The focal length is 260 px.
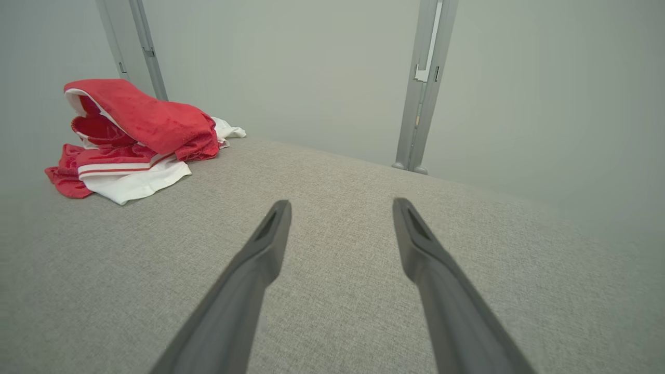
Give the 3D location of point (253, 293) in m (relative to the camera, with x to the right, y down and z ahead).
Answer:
(-0.022, 0.030, 0.071)

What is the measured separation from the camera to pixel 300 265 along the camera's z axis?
0.246m

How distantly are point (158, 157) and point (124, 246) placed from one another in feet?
0.597

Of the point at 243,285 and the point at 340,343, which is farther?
the point at 340,343

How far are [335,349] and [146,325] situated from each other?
6.04 inches

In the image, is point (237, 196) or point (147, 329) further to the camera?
point (237, 196)

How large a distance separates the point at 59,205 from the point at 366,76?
659 mm

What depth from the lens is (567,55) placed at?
0.492 m

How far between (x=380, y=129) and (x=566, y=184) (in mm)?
467

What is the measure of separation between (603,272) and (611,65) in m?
0.472

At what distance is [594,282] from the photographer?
23.5cm

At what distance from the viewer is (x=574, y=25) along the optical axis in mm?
467

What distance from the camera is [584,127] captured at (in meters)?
0.529

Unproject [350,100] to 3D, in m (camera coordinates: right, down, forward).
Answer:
(0.052, -0.246, 0.731)

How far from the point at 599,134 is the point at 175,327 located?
0.795m

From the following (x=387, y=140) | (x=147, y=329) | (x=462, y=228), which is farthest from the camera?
(x=387, y=140)

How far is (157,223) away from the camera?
297 mm

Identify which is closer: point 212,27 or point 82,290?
point 82,290

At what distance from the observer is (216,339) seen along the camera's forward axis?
5.6 centimetres

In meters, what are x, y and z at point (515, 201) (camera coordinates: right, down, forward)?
(0.268, 0.022, 0.371)

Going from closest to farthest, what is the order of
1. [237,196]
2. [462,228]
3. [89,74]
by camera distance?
1. [462,228]
2. [237,196]
3. [89,74]

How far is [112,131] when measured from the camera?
0.407 m

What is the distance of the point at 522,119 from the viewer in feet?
1.888
